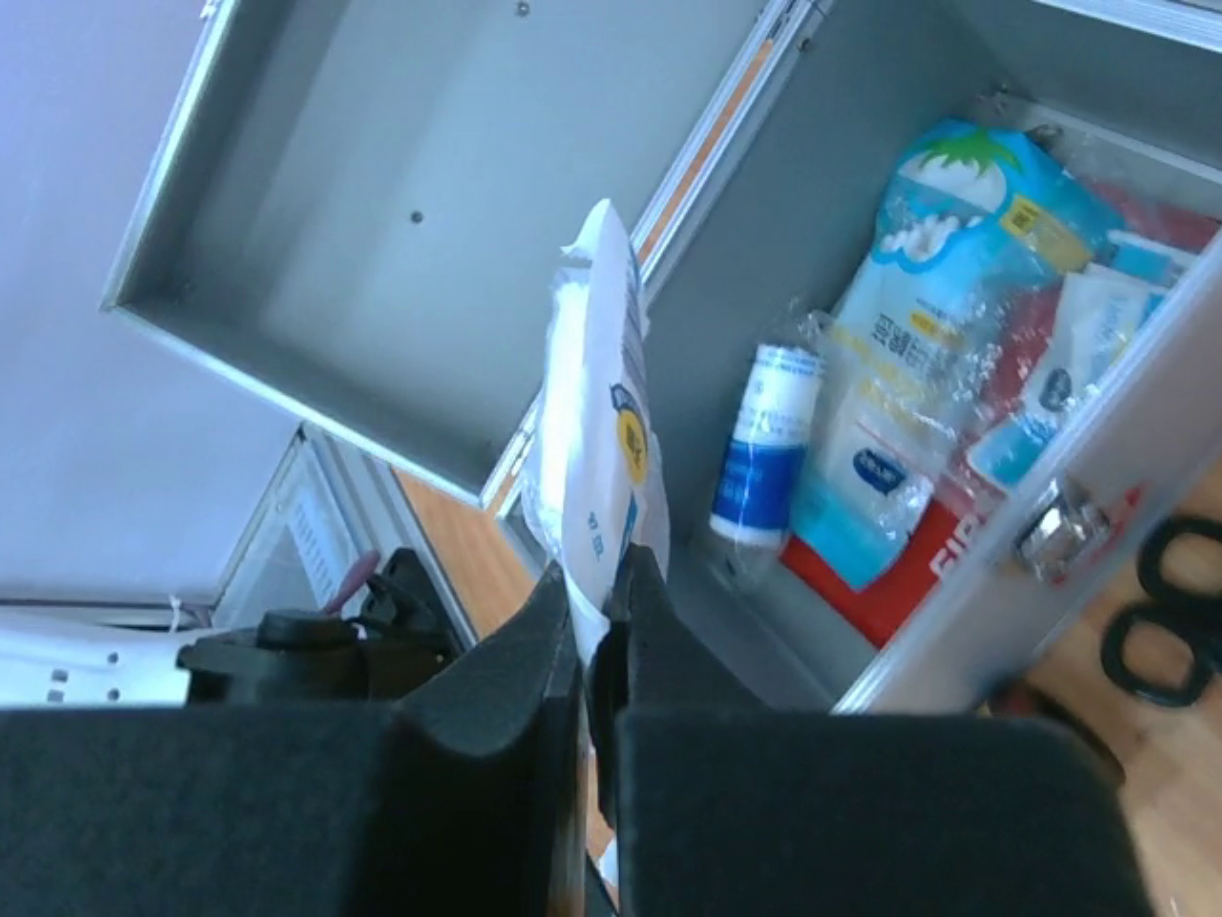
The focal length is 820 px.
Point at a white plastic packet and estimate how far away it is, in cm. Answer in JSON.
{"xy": [592, 476], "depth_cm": 12.5}
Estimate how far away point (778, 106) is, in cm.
27.9
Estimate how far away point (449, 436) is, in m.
0.345
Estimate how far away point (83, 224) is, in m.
0.533
